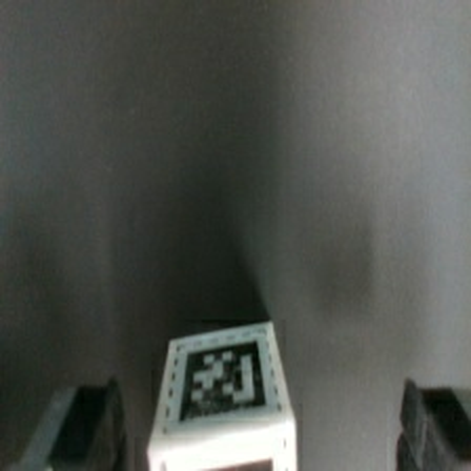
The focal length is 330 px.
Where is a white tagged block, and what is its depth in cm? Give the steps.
Position in the image: (223, 400)
Edge pixels: (160, 396), (287, 396)
Apparent size = 287 − 160 = 127 px
Real size ≈ 3.0 cm
Depth = focal length × real size / apparent size = 330 × 3.0 / 127 = 7.8 cm
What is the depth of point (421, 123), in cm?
9.6
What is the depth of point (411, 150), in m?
0.10
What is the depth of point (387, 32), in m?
0.09
